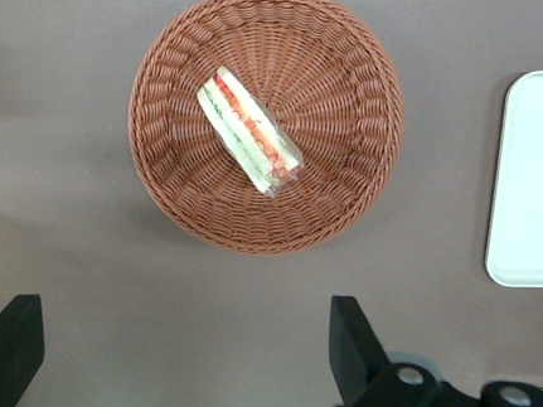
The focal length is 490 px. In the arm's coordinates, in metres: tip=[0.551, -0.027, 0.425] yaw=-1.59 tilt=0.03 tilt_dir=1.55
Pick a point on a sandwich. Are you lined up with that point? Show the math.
Sandwich: at (248, 131)
Spot straight below the gripper: (223, 142)
Error right in the image ≈ 0.025 m
Error up in the image ≈ 0.012 m
Image right, in the arm's axes = (cos(yaw), sin(yaw)) = (cos(-1.59), sin(-1.59)) = (-0.019, -1.000)
Image up, in the arm's axes = (-sin(yaw), cos(yaw)) = (1.000, -0.019)
Move = error right · image right + error up · image up = 0.025 · (-0.019, -1.000) + 0.012 · (1.000, -0.019) = (0.012, -0.025) m
Goal = tip + move = (0.551, -0.027) + (0.012, -0.025) = (0.563, -0.052) m
Length of the move = √(0.012² + (-0.025)²) = 0.028 m
Lined up (within 0.02 m)? 0.028 ≥ 0.02, so no
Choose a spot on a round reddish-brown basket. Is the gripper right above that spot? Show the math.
Round reddish-brown basket: at (337, 64)
Spot straight below the gripper: (223, 142)
Error right in the image ≈ 0.126 m
Error up in the image ≈ 0.076 m
Image right, in the arm's axes = (cos(yaw), sin(yaw)) = (cos(-1.59), sin(-1.59)) = (-0.019, -1.000)
Image up, in the arm's axes = (-sin(yaw), cos(yaw)) = (1.000, -0.019)
Move = error right · image right + error up · image up = 0.126 · (-0.019, -1.000) + 0.076 · (1.000, -0.019) = (0.074, -0.127) m
Goal = tip + move = (0.551, -0.027) + (0.074, -0.127) = (0.625, -0.154) m
Length of the move = √(0.074² + (-0.127)²) = 0.147 m
Lined up (within 0.02 m)? 0.147 ≥ 0.02, so no
